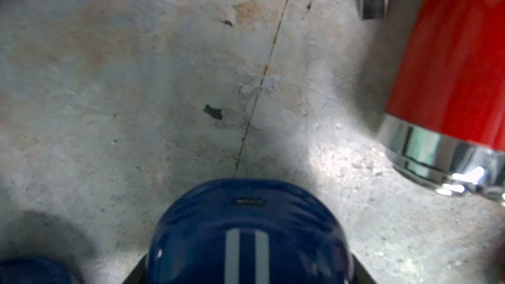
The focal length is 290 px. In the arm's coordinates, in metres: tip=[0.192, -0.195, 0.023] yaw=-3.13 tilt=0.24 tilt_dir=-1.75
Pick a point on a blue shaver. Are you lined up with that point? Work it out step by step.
Blue shaver: at (247, 283)
Where the gripper would land: (246, 228)
Error right in the picture ≈ -0.002 m
Error up in the picture ≈ 0.018 m (measured in the arm's xy plane; from this camera angle, the point appears below the landing spot)
Picture right, in the arm's axes = (cos(yaw), sin(yaw)) = (cos(-3.13), sin(-3.13)) = (-1.000, -0.012)
Picture up, in the arm's axes = (-sin(yaw), cos(yaw)) = (0.012, -1.000)
Move = error right * picture right + error up * picture up = -0.002 * (-1.000, -0.012) + 0.018 * (0.012, -1.000) = (0.002, -0.018) m
Target = tip + move = (0.192, -0.195) + (0.002, -0.018) = (0.194, -0.213) m
Length of the move = sqrt(0.002^2 + (-0.018)^2) = 0.018 m
Lined up (within 0.02 m)? 0.018 < 0.02, so yes
